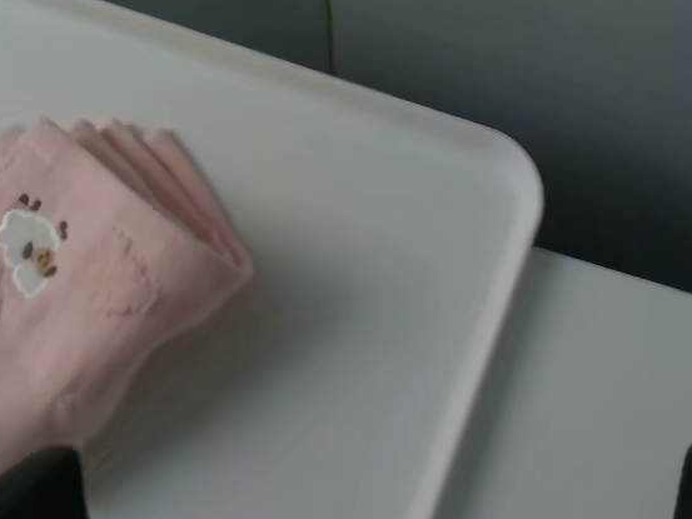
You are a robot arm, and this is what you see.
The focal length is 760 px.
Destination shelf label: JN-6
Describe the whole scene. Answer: A folded pink cloth with a small embroidered animal on it lies at the left of a white tray with a raised rim and a rounded corner. The tray rests on a pale surface, with a dark grey panelled surface behind it. Dark gripper tips show at the lower left and right edges of the view.
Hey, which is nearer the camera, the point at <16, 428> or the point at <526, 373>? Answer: The point at <16, 428>.
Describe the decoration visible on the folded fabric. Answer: A small embroidered white animal
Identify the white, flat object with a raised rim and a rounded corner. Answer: It is a white tray.
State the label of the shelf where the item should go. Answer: The item should go to the shelf labelled JN-6.
